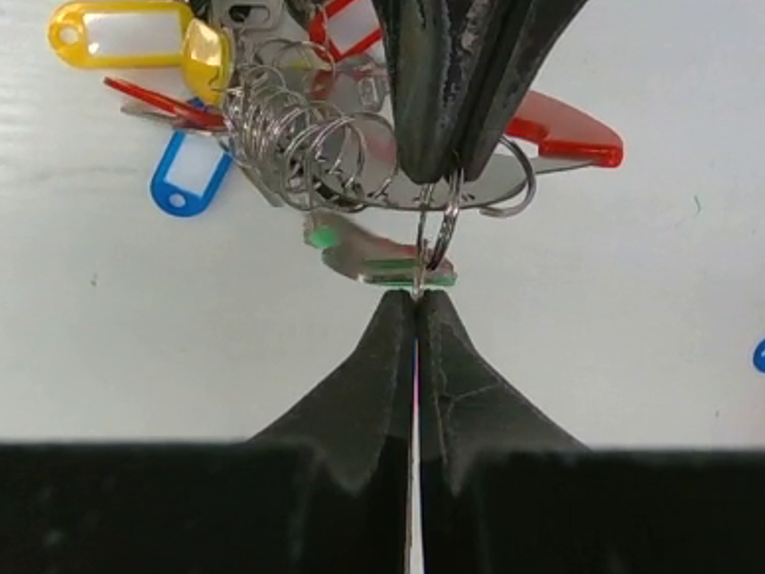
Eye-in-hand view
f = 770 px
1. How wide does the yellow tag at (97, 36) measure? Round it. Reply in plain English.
0.02 m or so.
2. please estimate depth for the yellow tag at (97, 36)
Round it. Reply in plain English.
Maybe 0.25 m.
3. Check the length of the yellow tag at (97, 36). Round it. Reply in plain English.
It measures roughly 0.04 m.
